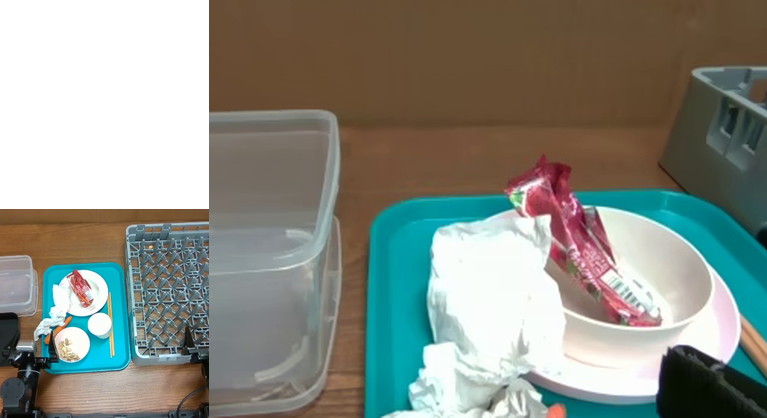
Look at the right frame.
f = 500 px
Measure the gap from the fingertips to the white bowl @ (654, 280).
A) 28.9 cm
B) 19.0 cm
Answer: A
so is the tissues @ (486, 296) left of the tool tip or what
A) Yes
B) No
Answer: B
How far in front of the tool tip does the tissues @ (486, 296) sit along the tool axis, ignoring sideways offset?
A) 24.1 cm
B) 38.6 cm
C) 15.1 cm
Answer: C
